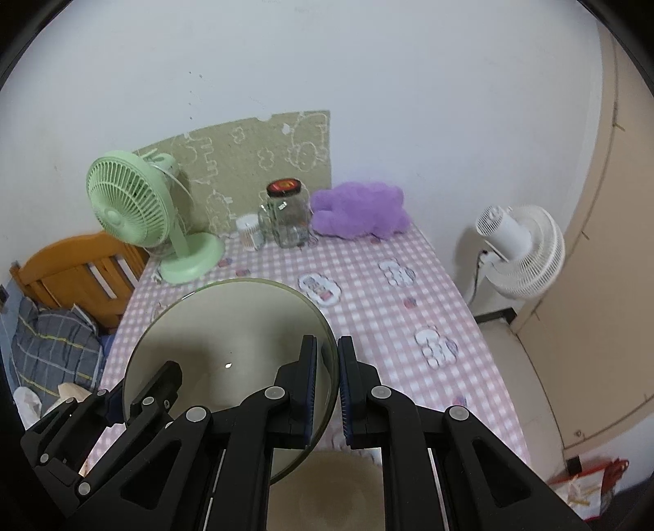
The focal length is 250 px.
Checking: how far is the spot at [355, 72] from my camera right now (inches)?
15.4 in
Straight-line distance, the spot at [203, 130] to the spot at [245, 416] (inches)?
22.5 in
Estimate how far the spot at [413, 217] lies from the spot at [520, 203] in the physical scene. (in inches)
17.7 in
How much distance lies between the spot at [355, 72] and the spot at [418, 160], point to point (inches)?
10.5 in
Which has the larger distance to the camera, the spot at [520, 203] or the spot at [203, 130]?
The spot at [520, 203]
Give the depth of the spot at [418, 160] relative to the camera. (in inches)
21.6 in
Which one is deeper in the image, the spot at [413, 217] or the spot at [442, 417]?
The spot at [413, 217]
Compute the depth of the spot at [245, 416] in camera coordinates. (in inches)
2.6 in
